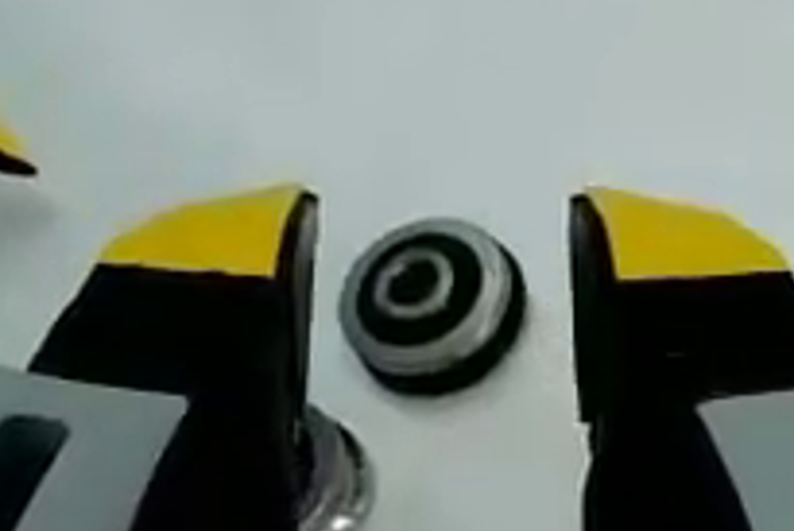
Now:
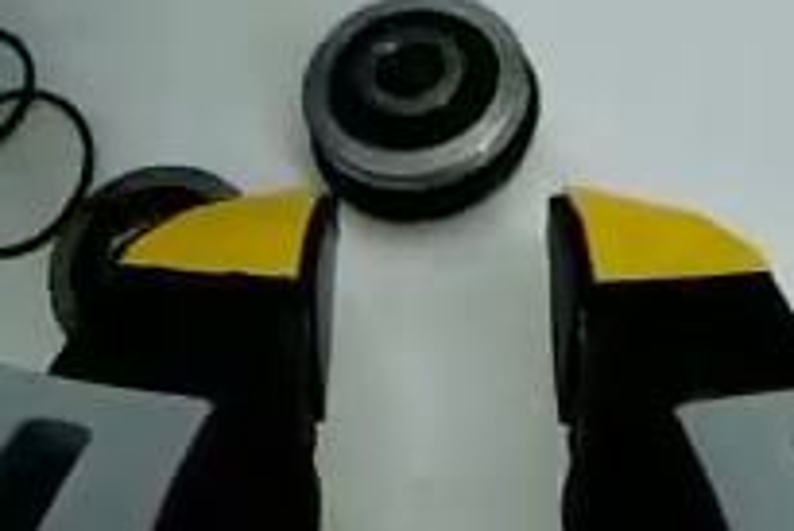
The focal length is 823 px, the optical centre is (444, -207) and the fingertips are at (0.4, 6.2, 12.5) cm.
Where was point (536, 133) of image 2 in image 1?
[527, 308]
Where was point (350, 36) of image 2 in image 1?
[366, 269]
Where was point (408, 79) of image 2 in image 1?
[415, 291]
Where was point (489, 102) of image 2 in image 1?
[479, 295]
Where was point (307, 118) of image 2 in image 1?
[346, 336]
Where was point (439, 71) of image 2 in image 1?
[436, 280]
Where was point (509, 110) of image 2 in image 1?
[497, 296]
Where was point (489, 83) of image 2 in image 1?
[476, 280]
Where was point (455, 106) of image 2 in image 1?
[453, 304]
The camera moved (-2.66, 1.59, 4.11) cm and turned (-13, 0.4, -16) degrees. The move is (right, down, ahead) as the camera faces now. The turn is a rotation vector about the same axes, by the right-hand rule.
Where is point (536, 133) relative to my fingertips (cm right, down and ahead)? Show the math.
Same point in image 1: (527, 308)
Lens distortion: too large to triangulate
Depth ≈ 13.9 cm
Right of the camera ≈ 1.7 cm
Down from the camera ≈ 6.1 cm
Offset = (right, down, depth) - fingertips = (1.7, 6.1, 13.9) - (0.4, 6.2, 12.5) = (1.3, -0.1, 1.4) cm
Would the fingertips close on that exact spot? maybe
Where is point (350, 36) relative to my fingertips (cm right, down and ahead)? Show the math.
Same point in image 1: (366, 269)
Lens distortion: too large to triangulate
Depth ≈ 14.9 cm
Right of the camera ≈ -1.8 cm
Down from the camera ≈ 4.6 cm
Offset = (right, down, depth) - fingertips = (-1.8, 4.6, 14.9) - (0.4, 6.2, 12.5) = (-2.2, -1.6, 2.4) cm
Would the fingertips close on that exact spot? no
